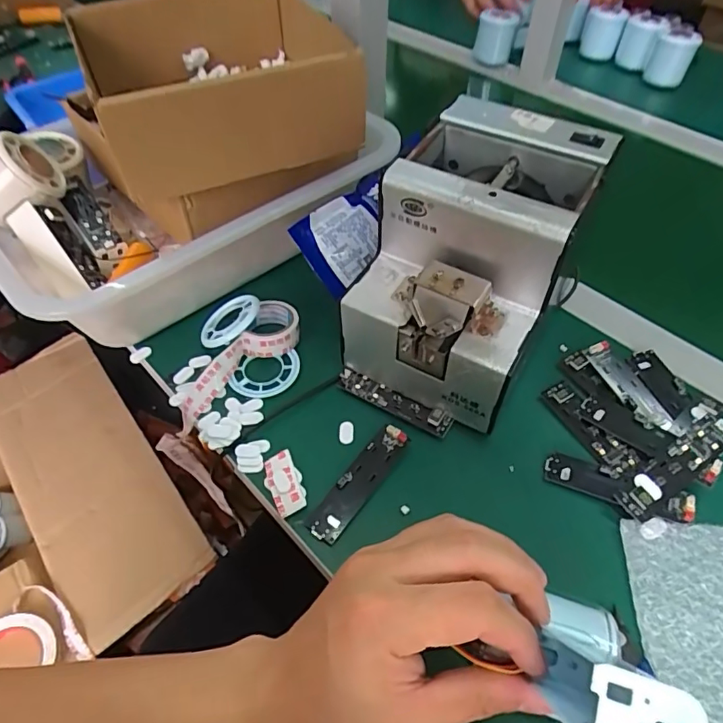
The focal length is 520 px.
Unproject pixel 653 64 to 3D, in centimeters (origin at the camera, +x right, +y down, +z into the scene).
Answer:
(40.0, -40.6, 71.3)

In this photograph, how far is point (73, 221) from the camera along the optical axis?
0.44 m

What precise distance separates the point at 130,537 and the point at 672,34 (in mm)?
960

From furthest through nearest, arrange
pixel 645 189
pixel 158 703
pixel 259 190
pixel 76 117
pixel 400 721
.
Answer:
1. pixel 645 189
2. pixel 76 117
3. pixel 259 190
4. pixel 158 703
5. pixel 400 721

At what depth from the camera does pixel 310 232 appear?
0.43 m

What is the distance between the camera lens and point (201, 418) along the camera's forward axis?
391mm

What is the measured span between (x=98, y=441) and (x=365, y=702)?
0.62 m

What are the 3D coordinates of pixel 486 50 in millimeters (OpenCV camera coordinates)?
(174, -433, 726)

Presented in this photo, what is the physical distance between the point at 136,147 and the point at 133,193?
93 mm

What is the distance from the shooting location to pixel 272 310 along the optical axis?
0.44 m

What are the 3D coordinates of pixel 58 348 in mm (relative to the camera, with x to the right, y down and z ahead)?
(-480, -21, 826)

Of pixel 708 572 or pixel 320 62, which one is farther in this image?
pixel 320 62

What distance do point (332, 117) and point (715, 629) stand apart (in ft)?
1.53

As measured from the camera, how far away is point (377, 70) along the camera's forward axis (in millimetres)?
577

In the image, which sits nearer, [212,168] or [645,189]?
[212,168]

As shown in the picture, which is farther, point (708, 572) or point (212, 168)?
point (212, 168)

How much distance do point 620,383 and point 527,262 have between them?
0.14 metres

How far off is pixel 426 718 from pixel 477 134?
350mm

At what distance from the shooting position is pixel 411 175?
0.33 metres

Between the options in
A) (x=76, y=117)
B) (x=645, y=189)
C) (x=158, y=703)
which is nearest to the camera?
(x=158, y=703)

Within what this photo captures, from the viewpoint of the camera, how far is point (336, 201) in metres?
0.44

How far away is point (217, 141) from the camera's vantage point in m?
0.45

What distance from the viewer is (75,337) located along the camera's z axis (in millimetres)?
826
